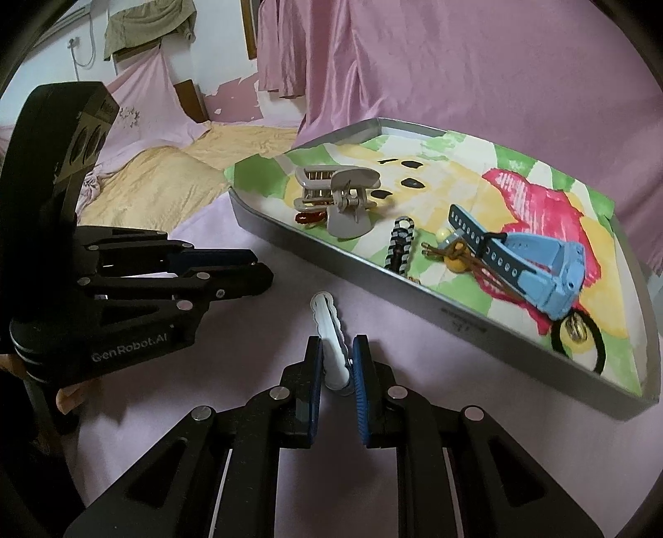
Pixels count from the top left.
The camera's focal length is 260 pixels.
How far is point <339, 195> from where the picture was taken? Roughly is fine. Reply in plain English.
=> Point <339, 195> is at a depth of 16 cm.
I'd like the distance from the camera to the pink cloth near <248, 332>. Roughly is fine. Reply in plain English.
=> The z-distance from the camera to the pink cloth near <248, 332> is 14 cm.
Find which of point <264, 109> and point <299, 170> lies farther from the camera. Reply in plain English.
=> In terms of distance to the camera, between point <264, 109> and point <299, 170> the larger belongs to point <264, 109>.
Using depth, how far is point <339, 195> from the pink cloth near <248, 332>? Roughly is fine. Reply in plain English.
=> Measured in 3D, the distance from point <339, 195> to the pink cloth near <248, 332> is 10 cm.
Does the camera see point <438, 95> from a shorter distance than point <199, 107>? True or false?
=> True.
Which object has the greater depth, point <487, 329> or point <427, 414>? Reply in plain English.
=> Out of point <487, 329> and point <427, 414>, the one further from the camera is point <487, 329>.
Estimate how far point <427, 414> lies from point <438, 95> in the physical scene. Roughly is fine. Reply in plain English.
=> Point <438, 95> and point <427, 414> are 89 cm apart.
